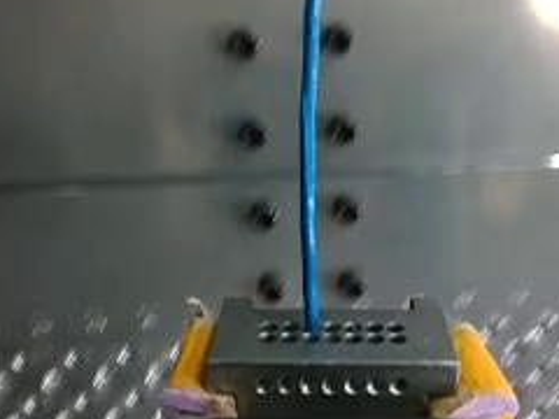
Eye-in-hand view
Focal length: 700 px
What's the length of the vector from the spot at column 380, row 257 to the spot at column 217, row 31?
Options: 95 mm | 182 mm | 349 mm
95 mm

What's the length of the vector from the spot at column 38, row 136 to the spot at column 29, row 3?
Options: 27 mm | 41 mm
41 mm

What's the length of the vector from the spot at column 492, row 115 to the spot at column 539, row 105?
16 mm

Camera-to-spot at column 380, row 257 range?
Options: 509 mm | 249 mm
249 mm

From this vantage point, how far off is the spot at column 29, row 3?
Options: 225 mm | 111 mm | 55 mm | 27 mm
225 mm

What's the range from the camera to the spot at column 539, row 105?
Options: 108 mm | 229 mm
229 mm

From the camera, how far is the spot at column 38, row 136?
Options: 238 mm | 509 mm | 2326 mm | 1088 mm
238 mm

